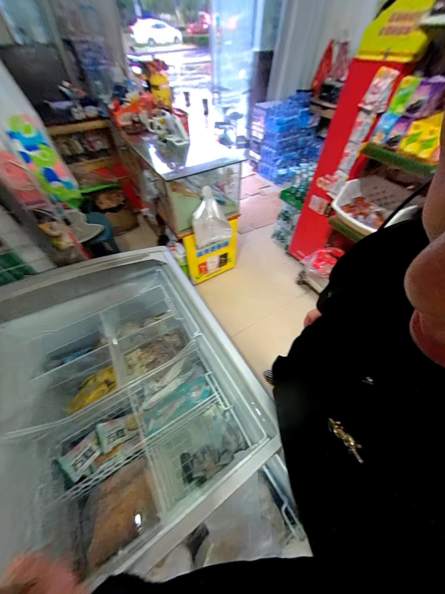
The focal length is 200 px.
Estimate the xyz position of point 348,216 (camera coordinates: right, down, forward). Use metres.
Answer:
(0.729, -0.465, 1.164)

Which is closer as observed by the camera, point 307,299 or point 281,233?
point 307,299

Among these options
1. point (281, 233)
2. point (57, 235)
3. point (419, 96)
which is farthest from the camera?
point (281, 233)

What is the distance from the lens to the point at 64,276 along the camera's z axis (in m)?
0.674

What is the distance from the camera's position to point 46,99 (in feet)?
4.640

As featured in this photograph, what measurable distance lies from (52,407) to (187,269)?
1.126 m

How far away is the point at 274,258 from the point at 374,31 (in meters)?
1.403

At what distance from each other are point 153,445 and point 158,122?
182.7 centimetres

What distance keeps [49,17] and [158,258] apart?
1.505 m

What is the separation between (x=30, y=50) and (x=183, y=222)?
1236 millimetres

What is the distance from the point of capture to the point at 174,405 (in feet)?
2.103

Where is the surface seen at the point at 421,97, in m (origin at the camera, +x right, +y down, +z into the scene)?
(0.719, -0.721, 0.730)

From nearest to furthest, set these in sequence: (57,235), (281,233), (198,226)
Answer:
(57,235)
(198,226)
(281,233)

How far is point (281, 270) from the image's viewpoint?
2.002m

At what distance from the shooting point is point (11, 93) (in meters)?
0.411

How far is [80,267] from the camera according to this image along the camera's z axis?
0.697 m

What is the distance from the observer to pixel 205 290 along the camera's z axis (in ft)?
6.015

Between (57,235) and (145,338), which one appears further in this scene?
(145,338)

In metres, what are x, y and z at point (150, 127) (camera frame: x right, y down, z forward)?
(-0.507, -1.193, 1.420)

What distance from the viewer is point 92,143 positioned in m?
1.786

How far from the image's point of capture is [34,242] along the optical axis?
23.97 inches

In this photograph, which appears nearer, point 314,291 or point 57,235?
point 57,235

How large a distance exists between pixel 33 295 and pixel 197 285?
119.4 centimetres
